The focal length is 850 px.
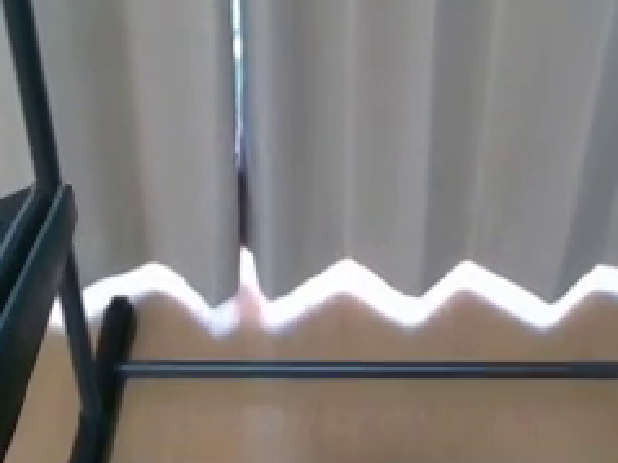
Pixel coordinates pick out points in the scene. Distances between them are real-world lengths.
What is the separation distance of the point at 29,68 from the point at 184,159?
1.148 ft

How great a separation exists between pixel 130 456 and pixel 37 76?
46.7 cm

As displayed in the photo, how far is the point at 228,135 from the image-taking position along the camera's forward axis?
99.1 cm

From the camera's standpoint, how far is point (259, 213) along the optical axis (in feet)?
3.487

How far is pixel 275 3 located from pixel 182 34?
0.110 meters

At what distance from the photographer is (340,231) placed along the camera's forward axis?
3.737 ft

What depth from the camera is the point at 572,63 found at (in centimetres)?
93.9

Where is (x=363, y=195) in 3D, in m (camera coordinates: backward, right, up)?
(-1.092, 0.070, 0.048)

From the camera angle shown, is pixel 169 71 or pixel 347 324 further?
pixel 347 324

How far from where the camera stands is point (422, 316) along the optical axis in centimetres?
115.0

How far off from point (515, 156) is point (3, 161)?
63.5cm

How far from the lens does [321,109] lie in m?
1.016

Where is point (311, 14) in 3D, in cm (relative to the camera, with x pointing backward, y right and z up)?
(-93.6, 0.3, 24.0)

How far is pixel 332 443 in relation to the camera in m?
0.976

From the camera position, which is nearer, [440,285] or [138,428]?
[138,428]

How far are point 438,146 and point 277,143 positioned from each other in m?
0.190

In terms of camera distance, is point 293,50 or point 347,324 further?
point 347,324

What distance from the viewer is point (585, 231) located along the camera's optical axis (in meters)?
1.091

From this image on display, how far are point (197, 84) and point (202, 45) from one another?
0.050 metres

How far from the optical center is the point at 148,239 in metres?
1.159

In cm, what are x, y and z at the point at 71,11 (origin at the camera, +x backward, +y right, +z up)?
(-93.1, -26.0, 24.2)
